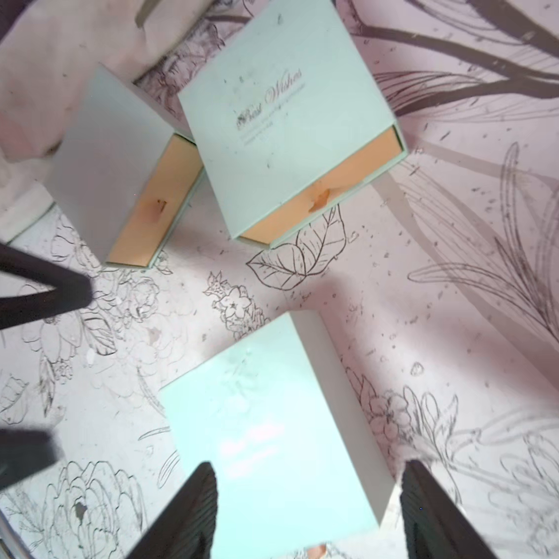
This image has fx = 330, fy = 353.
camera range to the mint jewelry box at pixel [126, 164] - 20.3 cm
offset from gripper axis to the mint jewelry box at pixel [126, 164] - 11.2 cm to the left, 6.1 cm up
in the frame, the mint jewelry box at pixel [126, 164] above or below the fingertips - above
